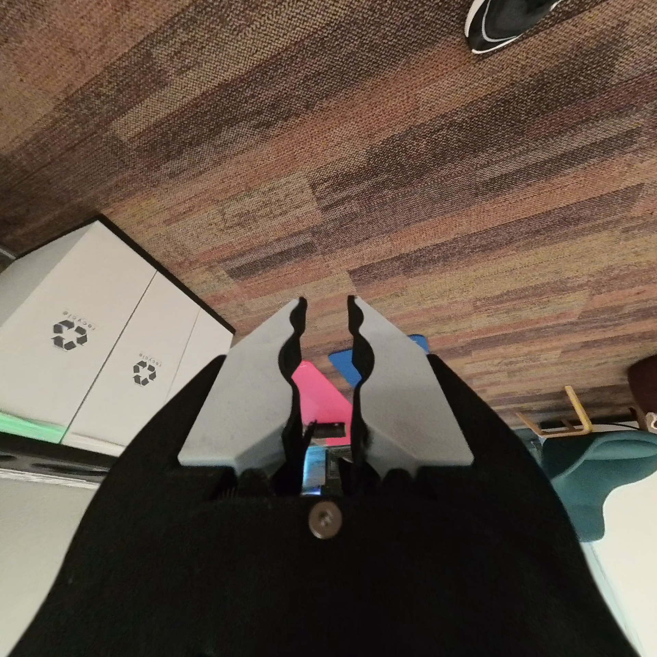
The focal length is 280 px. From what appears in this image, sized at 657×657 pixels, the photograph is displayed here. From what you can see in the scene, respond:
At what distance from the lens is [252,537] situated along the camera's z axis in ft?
0.154

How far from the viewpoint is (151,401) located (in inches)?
39.82

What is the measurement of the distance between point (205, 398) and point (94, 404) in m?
1.042

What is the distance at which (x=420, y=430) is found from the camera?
0.227ft

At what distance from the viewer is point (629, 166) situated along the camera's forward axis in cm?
84.3

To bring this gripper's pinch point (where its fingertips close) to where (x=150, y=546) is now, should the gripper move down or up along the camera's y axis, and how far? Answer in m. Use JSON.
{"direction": "down", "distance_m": 0.052}

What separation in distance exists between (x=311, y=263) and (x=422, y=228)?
0.454 meters

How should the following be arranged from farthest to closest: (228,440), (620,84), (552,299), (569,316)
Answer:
(569,316) → (552,299) → (620,84) → (228,440)

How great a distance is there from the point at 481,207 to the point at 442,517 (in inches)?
44.72

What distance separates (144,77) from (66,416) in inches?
36.33

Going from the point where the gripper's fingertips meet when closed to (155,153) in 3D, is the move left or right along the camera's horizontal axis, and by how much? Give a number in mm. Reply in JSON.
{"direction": "left", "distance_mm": 522}

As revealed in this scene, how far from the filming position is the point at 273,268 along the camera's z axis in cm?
118.9

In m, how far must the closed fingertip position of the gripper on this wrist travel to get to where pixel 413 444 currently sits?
0.098

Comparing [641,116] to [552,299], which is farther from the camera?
[552,299]

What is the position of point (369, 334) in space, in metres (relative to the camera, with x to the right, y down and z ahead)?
(0.016, 0.002, 0.105)

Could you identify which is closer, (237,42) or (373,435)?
(373,435)

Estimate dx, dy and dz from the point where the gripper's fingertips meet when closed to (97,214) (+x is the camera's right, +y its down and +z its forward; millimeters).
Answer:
(-838, -397, 847)

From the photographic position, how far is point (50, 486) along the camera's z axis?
3.635 feet

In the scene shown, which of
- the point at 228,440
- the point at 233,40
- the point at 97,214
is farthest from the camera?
the point at 97,214

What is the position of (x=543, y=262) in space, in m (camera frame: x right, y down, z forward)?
(0.893, -0.274, 1.142)

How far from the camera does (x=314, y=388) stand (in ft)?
7.028

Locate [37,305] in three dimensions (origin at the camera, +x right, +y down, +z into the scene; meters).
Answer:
(-0.807, -0.063, 0.765)

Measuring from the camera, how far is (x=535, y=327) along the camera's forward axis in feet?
4.888

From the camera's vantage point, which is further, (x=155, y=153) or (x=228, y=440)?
(x=155, y=153)

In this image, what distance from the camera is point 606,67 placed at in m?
0.668

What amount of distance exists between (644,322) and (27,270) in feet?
8.963

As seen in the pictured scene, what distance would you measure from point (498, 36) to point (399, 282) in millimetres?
778
